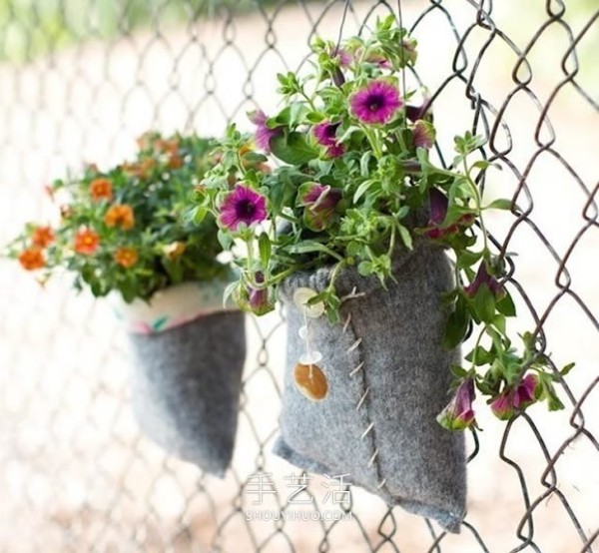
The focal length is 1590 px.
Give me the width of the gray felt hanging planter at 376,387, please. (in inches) 6.0 in
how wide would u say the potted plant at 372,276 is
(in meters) 0.248 m
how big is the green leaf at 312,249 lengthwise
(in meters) 0.047 m
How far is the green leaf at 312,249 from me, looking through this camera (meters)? 1.360 m
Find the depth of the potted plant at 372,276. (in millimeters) 1370 mm
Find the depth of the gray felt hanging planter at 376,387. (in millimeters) 1410 mm
